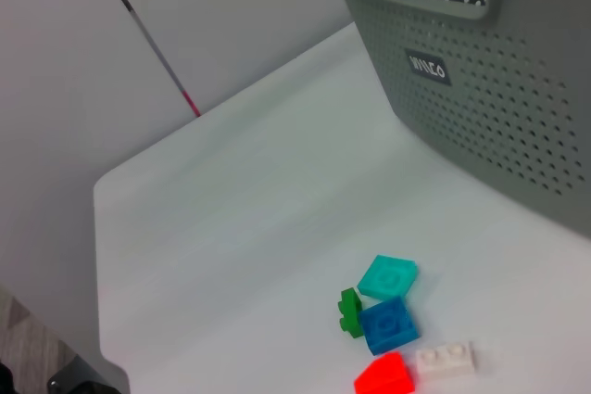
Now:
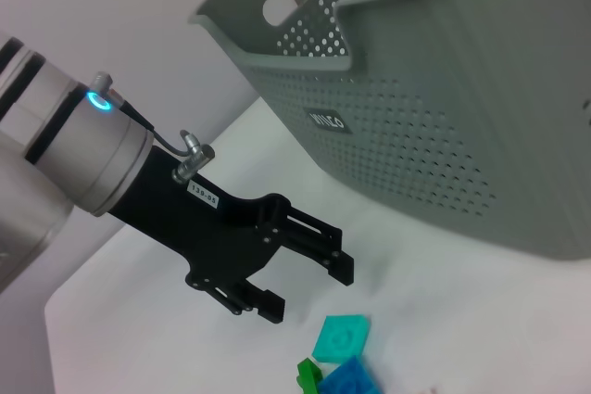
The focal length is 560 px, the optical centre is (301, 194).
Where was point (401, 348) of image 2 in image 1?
[446, 300]
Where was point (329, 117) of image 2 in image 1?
[431, 64]
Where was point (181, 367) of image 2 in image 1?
[225, 268]
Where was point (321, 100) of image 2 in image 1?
[430, 45]
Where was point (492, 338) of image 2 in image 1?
[540, 312]
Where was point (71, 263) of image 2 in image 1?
[130, 151]
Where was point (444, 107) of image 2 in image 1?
[566, 77]
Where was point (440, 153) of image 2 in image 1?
[542, 123]
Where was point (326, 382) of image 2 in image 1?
[366, 312]
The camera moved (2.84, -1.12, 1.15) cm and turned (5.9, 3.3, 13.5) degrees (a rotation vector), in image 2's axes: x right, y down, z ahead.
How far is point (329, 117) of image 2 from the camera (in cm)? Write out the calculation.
Match in image 1: (431, 64)
Lens distortion: small
With the camera's turn undone = (431, 64) rotated by (-5.9, -3.3, -13.5) degrees = (369, 102)
Shift in x = 369 - 329 = 40 px
Pixels from centre = 369 - 301 = 68 px
Depth = (focal length · move right - pixels from centre · move ahead) / shift = (560 · 2.84 - 68 · 1.15) / 40 = (1590.4 - 78.2) / 40 = 1512.2 / 40 = 37.8 cm
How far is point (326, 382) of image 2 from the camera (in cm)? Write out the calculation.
Match in image 1: (366, 312)
Lens distortion: small
With the camera's turn undone = (366, 312) rotated by (-5.9, -3.3, -13.5) degrees = (368, 357)
Shift in x = 368 - 326 = 42 px
Pixels from centre = 368 - 301 = 67 px
Depth = (focal length · move right - pixels from centre · move ahead) / shift = (560 · 2.84 - 67 · 1.15) / 42 = (1590.4 - 77.05) / 42 = 1513.35 / 42 = 36.0 cm
